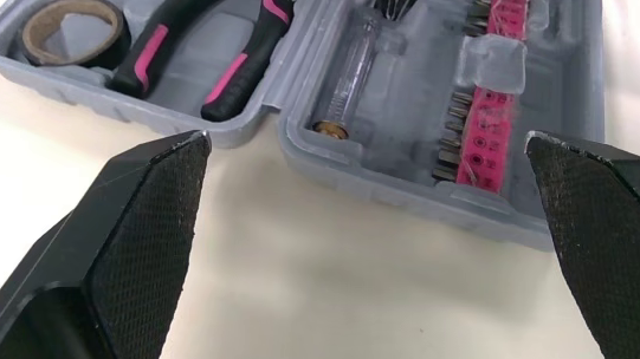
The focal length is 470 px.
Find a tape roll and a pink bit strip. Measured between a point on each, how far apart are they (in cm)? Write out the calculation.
Tape roll: pixel (45, 21), depth ≈ 19.8 cm
Pink bit strip: pixel (153, 45), depth ≈ 18.9 cm
Difference in the image plane ≈ 5.2 cm
Depth difference = 19.8 − 18.9 = 0.9 cm
Straight-line distance = √(difference in the image plane² + depth difference²) = √(5.2² + 0.9²) = 5.3 cm
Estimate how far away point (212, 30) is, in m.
0.21
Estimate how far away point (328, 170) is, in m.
0.16
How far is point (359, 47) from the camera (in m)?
0.21
